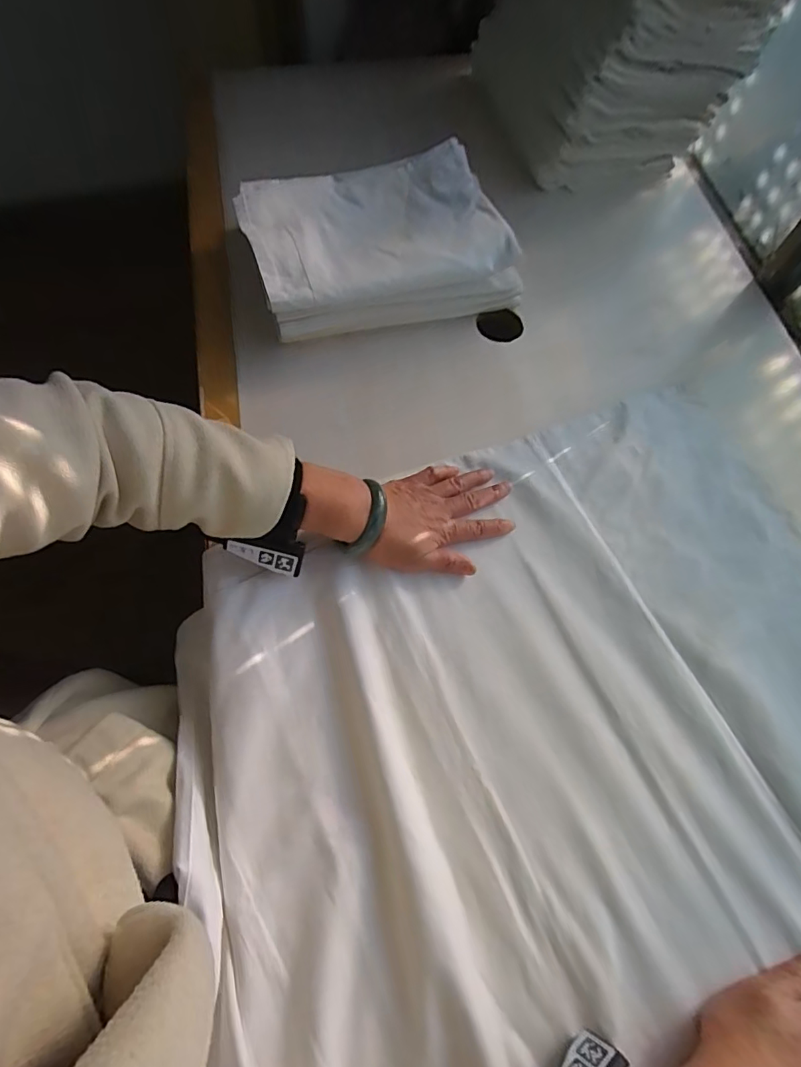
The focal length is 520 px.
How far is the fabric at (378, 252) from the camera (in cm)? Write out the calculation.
Edges: (258, 271), (504, 218)
Real span ~ 28.5 cm
Span in the image = sqrt((504 - 258)**2 + (271 - 218)**2) = 252 px
Depth = focal length * real span / span in the image = 520 * 28.5 / 252 = 58.8 cm
